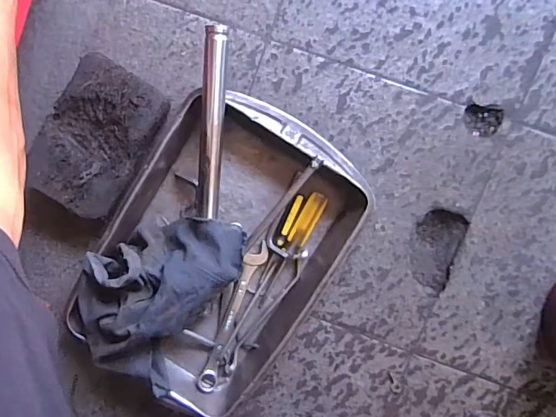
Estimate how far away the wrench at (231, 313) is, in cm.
56.8
